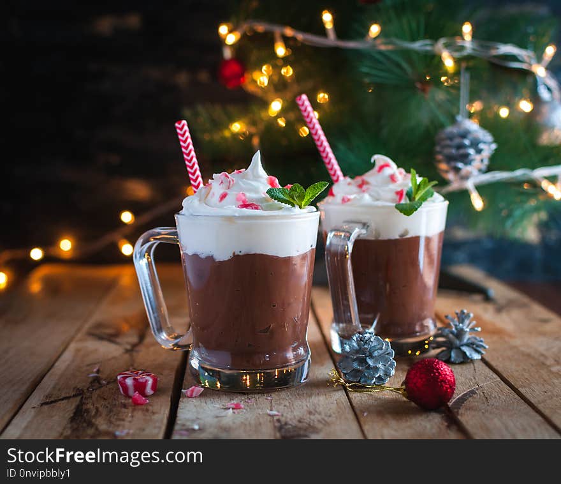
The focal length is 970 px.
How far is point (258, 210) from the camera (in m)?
0.55
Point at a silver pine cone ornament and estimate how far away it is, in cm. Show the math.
Position in the image: (366, 359)
Edge pixels: (341, 348), (394, 371)
Apparent size = sqrt((394 - 341)^2 + (371 - 348)^2) = 58 px
Actual size: about 3.4 cm
Depth = focal length * actual size / apparent size = 970 * 3.4 / 58 = 56.9 cm
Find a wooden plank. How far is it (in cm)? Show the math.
Position in the image: (291, 403)
Edge pixels: (176, 423), (345, 398)
Apparent size = sqrt((345 - 176)^2 + (423 - 398)^2) = 171 px
Actual size: about 9.4 cm
Depth = focal length * actual size / apparent size = 970 * 9.4 / 171 = 53.3 cm
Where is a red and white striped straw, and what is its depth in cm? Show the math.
Position in the image: (319, 138)
Edge pixels: (299, 95), (338, 180)
Apparent size = sqrt((338 - 299)^2 + (180 - 95)^2) = 94 px
Actual size: about 6.3 cm
Depth = focal length * actual size / apparent size = 970 * 6.3 / 94 = 65.0 cm
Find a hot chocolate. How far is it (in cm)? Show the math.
Position in the image: (247, 282)
Edge pixels: (253, 158), (253, 387)
Apparent size = 387 - 158 = 229 px
Actual size: about 13.3 cm
Depth = focal length * actual size / apparent size = 970 * 13.3 / 229 = 56.3 cm
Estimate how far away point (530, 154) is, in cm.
77.8
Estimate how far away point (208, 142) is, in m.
0.84
